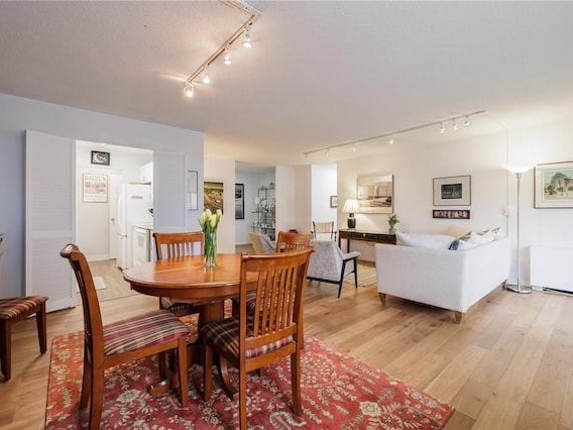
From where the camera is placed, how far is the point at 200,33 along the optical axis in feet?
6.50

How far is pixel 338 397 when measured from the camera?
176 centimetres

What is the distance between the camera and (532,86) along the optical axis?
2712 mm

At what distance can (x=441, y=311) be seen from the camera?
3.17m

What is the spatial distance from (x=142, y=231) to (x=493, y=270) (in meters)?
5.28

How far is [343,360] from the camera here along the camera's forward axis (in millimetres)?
2166

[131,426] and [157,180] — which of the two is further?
[157,180]

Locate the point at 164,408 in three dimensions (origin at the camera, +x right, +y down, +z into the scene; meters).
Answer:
(-0.71, 1.14, 1.69)

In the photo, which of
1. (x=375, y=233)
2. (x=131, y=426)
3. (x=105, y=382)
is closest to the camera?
(x=131, y=426)

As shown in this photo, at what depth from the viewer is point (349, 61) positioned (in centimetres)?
230

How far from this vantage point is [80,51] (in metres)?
2.25

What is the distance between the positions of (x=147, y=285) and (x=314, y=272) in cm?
267

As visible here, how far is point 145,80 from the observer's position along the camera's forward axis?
2734 mm

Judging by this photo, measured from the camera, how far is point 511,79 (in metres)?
2.56

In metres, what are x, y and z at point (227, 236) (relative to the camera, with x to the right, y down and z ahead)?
(-1.40, 0.52, 6.87)

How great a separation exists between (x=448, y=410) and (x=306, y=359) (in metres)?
0.98

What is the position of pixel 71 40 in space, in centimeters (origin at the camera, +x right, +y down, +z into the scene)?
(-155, -125, 210)

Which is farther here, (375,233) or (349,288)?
(375,233)

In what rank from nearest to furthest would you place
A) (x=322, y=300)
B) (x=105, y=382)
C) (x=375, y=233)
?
(x=105, y=382)
(x=322, y=300)
(x=375, y=233)

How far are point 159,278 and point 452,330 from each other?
2.65m

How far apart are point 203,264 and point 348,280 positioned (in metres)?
3.04

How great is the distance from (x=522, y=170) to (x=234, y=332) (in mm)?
4493

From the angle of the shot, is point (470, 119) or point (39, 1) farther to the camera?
point (470, 119)
